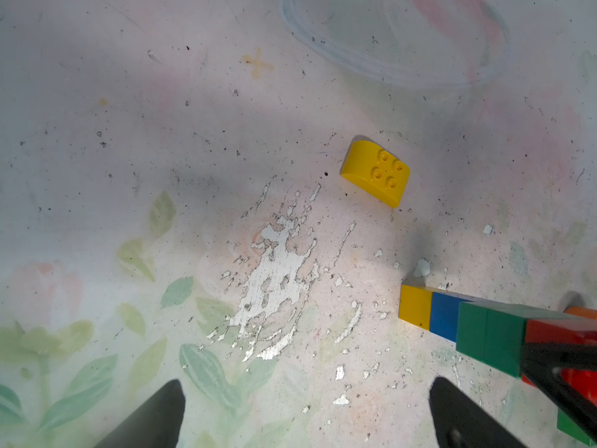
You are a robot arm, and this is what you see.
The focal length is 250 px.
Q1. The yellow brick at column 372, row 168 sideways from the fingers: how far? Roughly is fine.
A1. 6 cm to the right

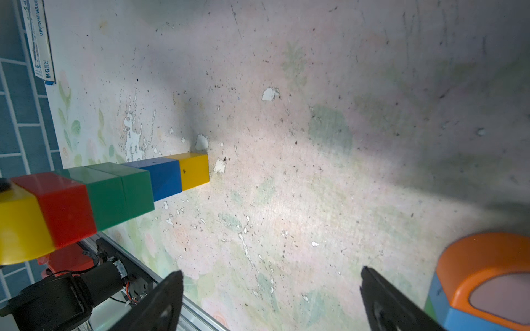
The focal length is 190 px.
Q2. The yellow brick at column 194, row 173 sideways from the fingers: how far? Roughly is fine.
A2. 8 cm to the left

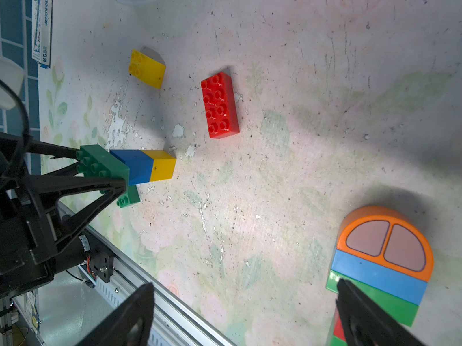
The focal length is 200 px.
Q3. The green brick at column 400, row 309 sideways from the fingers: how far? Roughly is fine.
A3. 12 cm to the right

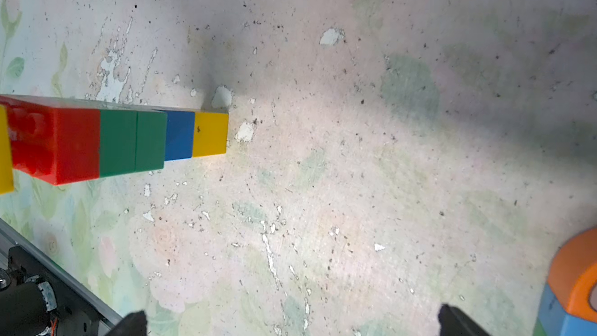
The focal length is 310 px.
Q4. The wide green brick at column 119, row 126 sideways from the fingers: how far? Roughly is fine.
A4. 9 cm to the left

